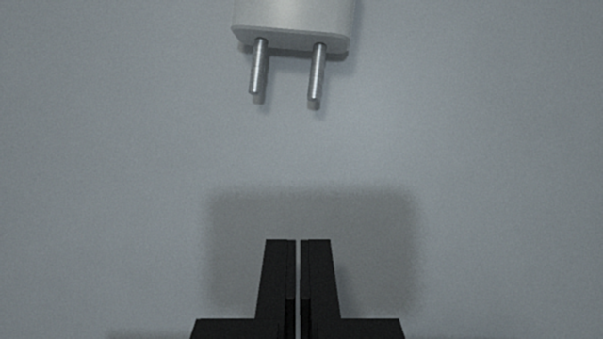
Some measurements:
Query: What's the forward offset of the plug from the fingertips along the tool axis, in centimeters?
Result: Measured along the approach axis, the fingertips are short of the plug by 3.2 cm.
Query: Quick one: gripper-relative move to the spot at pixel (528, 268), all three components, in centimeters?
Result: The move that takes the tool tip to the spot at pixel (528, 268), in its own frame, is 7.4 cm right, 0.9 cm down and 1.0 cm forward.
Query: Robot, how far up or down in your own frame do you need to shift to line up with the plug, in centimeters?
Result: The tool-frame vertical offset from the gripper line to the plug comes out to 6.0 cm up.
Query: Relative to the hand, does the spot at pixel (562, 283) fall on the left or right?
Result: With respect to the fingers, the spot at pixel (562, 283) is located on the right.
